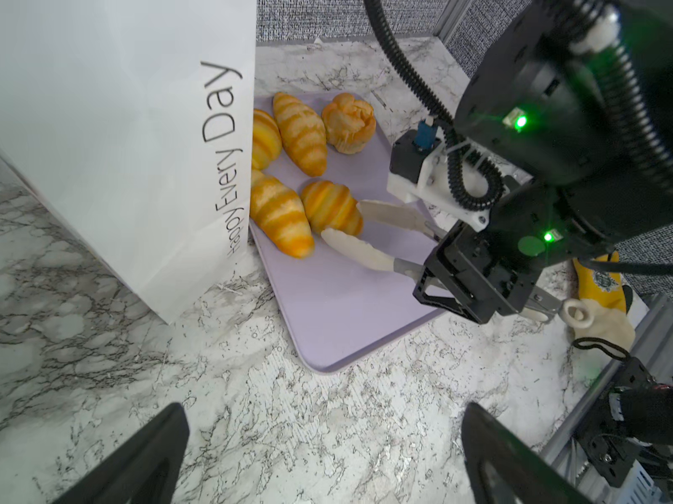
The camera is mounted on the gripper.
Estimate depth: the surface at <433, 189>.
(A) 14.8 inches
(B) 5.8 inches
(C) 9.2 inches
-> (C) 9.2 inches
what is distance between the surface at <152, 463> and the surface at <433, 189>
(A) 9.1 inches
(B) 4.5 inches
-> (A) 9.1 inches
Tell me if the surface at <120, 79> is nearer to the camera than 8 inches.
(A) No
(B) Yes
-> (B) Yes
How far off is the surface at <152, 463> from whoever took this picture?
(A) 1.6 inches
(B) 2.9 inches
-> (B) 2.9 inches
Quick one: depth of the surface at <624, 447>?
(A) 9.4 inches
(B) 15.4 inches
-> (B) 15.4 inches
Depth of the surface at <643, 314> from the viewer?
(A) 31.0 inches
(B) 21.3 inches
-> (B) 21.3 inches
Guess how far the surface at <34, 326> is from the lens.
(A) 9.5 inches
(B) 6.2 inches
-> (A) 9.5 inches
Depth of the surface at <263, 73> from the viewer?
(A) 18.4 inches
(B) 12.5 inches
(C) 5.7 inches
(D) 8.4 inches
-> (A) 18.4 inches
